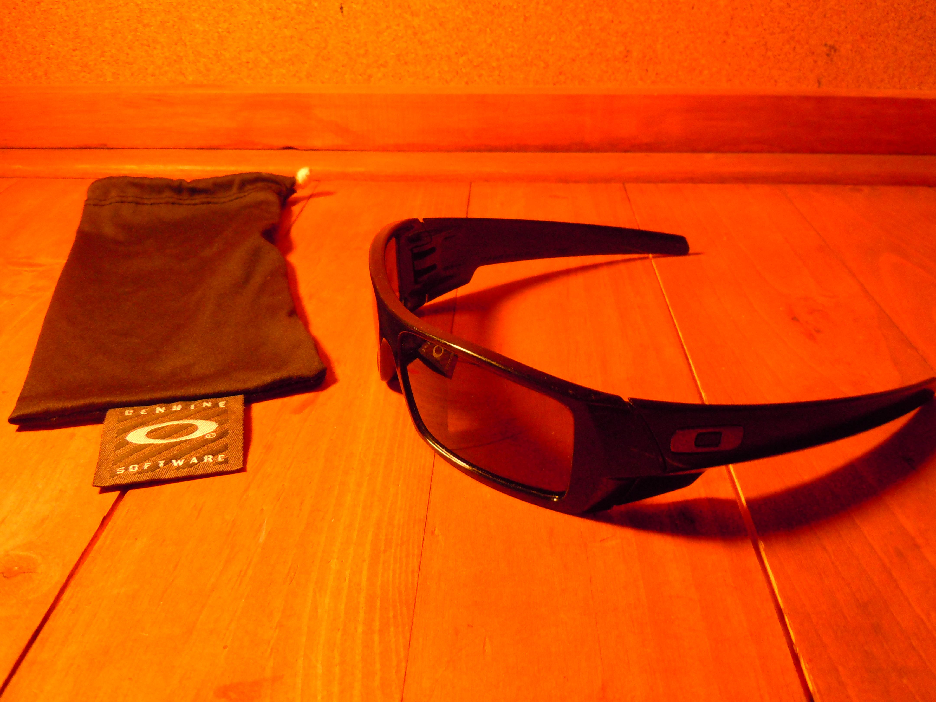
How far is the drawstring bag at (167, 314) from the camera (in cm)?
33.0
